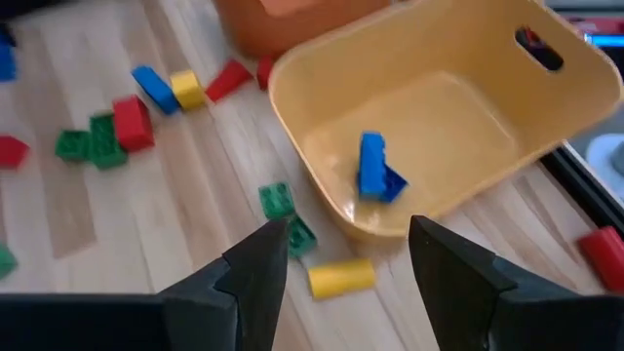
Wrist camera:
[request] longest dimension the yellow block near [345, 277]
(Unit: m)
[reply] 0.061 metres.
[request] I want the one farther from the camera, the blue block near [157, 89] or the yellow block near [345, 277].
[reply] The blue block.
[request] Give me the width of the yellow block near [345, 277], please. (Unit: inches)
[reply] 1.0 inches.
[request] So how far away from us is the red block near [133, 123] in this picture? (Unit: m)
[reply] 0.365 metres.
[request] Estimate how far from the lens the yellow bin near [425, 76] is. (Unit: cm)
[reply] 40.6 centimetres.
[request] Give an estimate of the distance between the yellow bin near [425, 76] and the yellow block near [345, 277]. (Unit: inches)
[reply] 10.7 inches.
